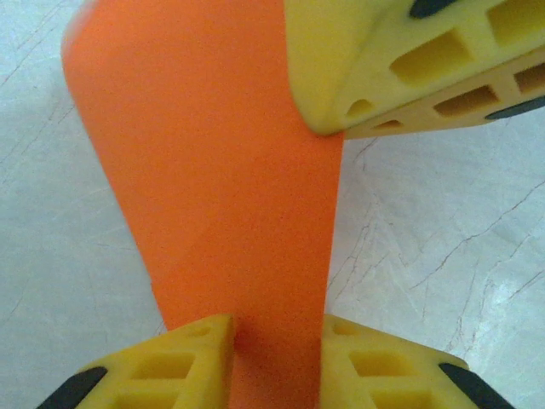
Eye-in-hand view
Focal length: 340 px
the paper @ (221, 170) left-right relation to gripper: left
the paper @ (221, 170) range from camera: 106 mm
